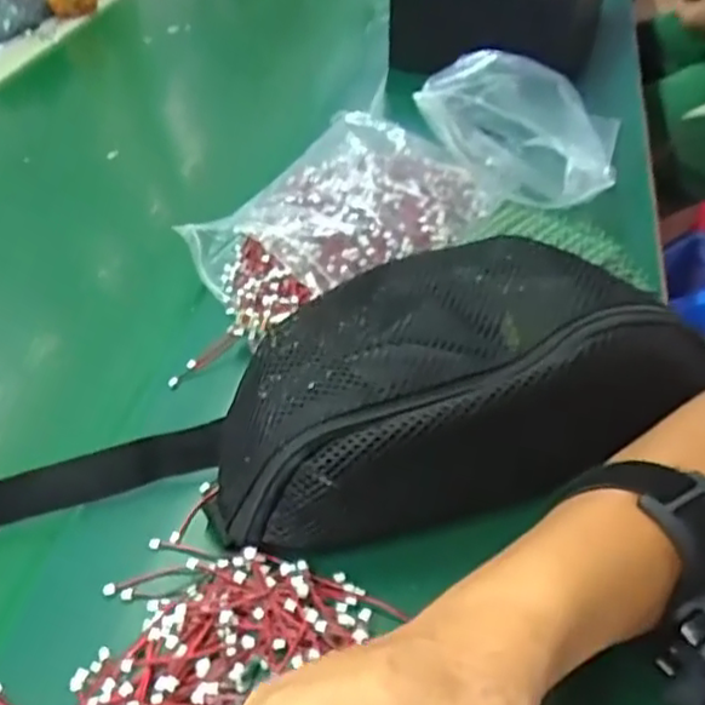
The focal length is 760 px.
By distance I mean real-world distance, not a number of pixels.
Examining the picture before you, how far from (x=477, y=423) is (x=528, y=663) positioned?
0.121 meters

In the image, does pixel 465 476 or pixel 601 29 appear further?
pixel 601 29

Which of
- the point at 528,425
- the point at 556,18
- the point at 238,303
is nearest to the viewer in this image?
the point at 528,425

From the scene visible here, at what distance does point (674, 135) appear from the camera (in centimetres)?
118.9

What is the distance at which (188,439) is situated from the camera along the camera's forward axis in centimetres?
38.3

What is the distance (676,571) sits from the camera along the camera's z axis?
273 millimetres

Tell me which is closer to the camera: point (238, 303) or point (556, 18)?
point (238, 303)

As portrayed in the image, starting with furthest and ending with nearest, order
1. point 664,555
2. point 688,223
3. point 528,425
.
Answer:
1. point 688,223
2. point 528,425
3. point 664,555

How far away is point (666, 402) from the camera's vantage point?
0.351 m

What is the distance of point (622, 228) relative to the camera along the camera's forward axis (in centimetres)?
122.9

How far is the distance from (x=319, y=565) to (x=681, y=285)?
3.709 ft

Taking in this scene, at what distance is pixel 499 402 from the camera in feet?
1.083

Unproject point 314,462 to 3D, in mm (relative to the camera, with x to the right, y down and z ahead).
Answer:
(-17, 48, 327)

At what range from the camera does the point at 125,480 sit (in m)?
0.378

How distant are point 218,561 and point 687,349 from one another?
0.245 meters

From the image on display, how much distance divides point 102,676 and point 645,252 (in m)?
1.134

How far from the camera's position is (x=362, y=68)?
88.0 centimetres

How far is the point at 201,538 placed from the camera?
37.2 cm

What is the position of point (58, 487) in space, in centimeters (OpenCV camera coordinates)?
(-15.0, 6.9, 37.6)

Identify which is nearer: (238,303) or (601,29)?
(238,303)

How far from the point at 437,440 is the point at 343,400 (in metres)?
0.047

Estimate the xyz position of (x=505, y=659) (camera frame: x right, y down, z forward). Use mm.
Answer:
(44, 89, 221)

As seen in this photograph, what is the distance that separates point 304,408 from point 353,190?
0.236m
